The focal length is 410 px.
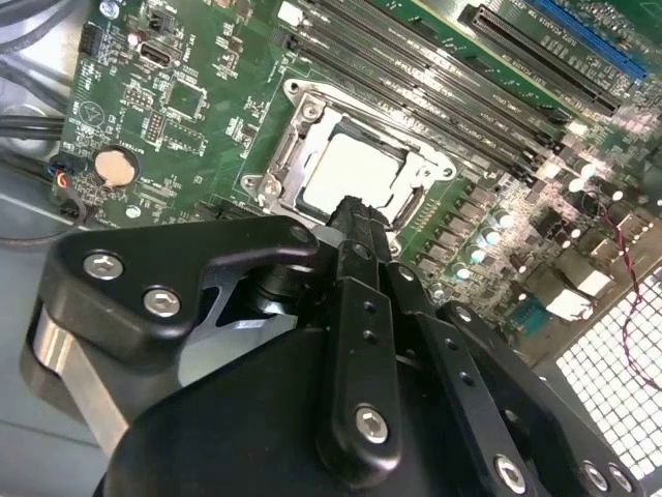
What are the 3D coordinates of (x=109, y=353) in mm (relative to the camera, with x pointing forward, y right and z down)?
(67, -36, 18)

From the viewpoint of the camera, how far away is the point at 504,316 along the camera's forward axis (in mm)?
281

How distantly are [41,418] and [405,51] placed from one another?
0.212 m

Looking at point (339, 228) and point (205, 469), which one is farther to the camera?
point (339, 228)

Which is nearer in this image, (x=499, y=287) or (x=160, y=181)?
(x=160, y=181)

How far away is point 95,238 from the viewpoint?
7.4 cm

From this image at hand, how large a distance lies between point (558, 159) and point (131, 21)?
21.4cm

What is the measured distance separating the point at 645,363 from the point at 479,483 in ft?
0.665

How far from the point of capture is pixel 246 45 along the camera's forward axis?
191mm

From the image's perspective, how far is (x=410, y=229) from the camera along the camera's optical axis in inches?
9.60

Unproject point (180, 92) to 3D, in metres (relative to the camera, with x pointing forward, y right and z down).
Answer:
(0.202, -0.073, -0.076)

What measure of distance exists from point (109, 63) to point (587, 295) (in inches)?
11.23

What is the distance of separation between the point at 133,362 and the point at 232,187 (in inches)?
6.70

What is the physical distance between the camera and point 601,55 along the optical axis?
197mm

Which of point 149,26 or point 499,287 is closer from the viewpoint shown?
point 149,26

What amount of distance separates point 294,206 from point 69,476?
15.1cm

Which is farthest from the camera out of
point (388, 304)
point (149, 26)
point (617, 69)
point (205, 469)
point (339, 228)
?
point (617, 69)

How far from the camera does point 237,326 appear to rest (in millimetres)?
101

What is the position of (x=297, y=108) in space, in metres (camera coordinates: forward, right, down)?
(0.203, -0.016, -0.069)

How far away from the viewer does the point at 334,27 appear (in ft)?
0.610

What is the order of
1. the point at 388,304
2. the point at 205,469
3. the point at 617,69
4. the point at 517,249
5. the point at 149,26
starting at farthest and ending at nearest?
the point at 517,249 > the point at 617,69 > the point at 149,26 > the point at 388,304 > the point at 205,469

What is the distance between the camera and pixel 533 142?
21.4 centimetres

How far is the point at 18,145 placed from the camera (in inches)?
8.89
